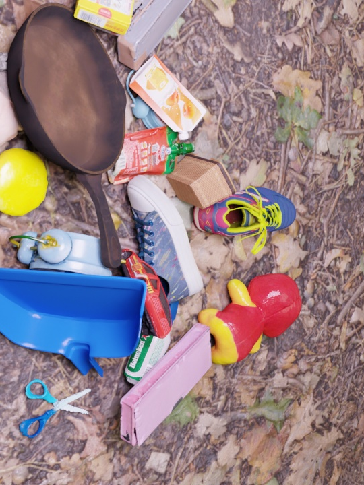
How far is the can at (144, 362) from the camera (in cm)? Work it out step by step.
Edges: (157, 337), (131, 383)
True size: about 8.8 cm
Apparent size = sqrt((157 - 131)^2 + (383 - 337)^2) = 53 px
Focal length: about 620 px
Depth = focal length * true size / apparent size = 620 * 8.8 / 53 = 102.9 cm
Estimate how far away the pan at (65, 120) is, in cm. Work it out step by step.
Edges: (11, 41), (120, 261)
True size: about 33.2 cm
Apparent size = sqrt((120 - 11)^2 + (261 - 41)^2) = 246 px
Depth = focal length * true size / apparent size = 620 * 33.2 / 246 = 83.7 cm
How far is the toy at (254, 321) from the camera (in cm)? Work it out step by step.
Edges: (211, 351), (299, 289)
True size: about 19.8 cm
Apparent size = sqrt((299 - 211)^2 + (351 - 289)^2) = 108 px
Depth = focal length * true size / apparent size = 620 * 19.8 / 108 = 113.7 cm
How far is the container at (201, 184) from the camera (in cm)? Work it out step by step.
Edges: (185, 154), (214, 204)
True size: about 9.3 cm
Apparent size = sqrt((214 - 185)^2 + (204 - 154)^2) = 58 px
Depth = focal length * true size / apparent size = 620 * 9.3 / 58 = 99.4 cm
